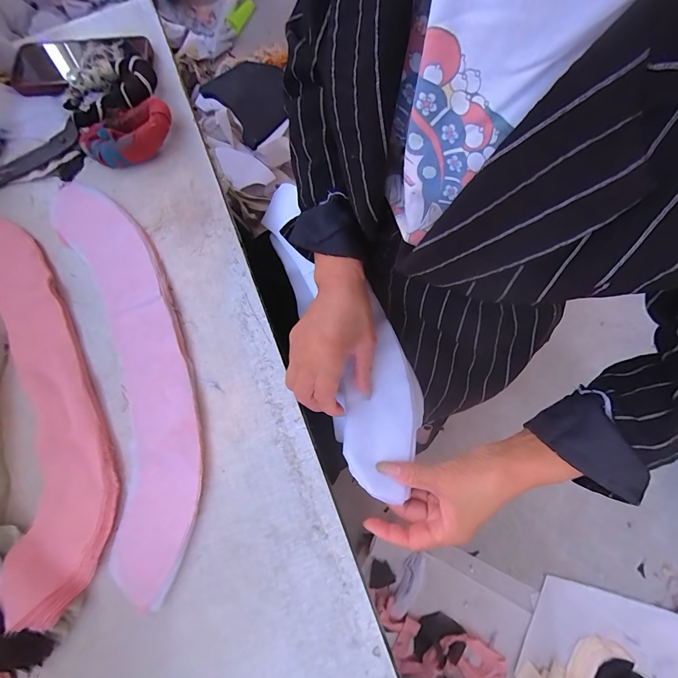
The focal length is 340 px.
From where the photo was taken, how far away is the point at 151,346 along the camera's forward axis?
34.7 cm

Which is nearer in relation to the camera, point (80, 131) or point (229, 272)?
point (229, 272)

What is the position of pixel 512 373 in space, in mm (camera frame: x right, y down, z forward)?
(199, 40, 390)

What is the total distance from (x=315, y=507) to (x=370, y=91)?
327 mm

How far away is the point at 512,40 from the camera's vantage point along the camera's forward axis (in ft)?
0.49

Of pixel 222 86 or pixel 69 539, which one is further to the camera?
pixel 222 86

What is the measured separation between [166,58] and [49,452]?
49.9 centimetres

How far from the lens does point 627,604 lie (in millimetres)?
638

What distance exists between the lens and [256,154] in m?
0.85

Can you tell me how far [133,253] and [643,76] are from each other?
16.94 inches

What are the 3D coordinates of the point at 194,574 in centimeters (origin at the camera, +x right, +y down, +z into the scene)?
(-12.8, 20.8, 30.2)

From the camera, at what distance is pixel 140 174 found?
0.41 metres

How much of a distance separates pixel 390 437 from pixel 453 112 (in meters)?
0.26

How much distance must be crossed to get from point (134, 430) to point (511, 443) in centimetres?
34.7

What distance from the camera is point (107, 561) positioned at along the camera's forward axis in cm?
30.7

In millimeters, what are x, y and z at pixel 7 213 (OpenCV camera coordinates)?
(-388, -147, 400)

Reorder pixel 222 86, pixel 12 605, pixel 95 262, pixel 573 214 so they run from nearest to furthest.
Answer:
pixel 573 214, pixel 12 605, pixel 95 262, pixel 222 86

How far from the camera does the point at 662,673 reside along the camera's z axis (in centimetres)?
60.3

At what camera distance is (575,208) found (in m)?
0.17

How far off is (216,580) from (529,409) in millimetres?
759

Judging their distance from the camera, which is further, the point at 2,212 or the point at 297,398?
the point at 2,212

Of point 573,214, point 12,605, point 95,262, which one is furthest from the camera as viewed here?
point 95,262

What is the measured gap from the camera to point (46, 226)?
15.91 inches
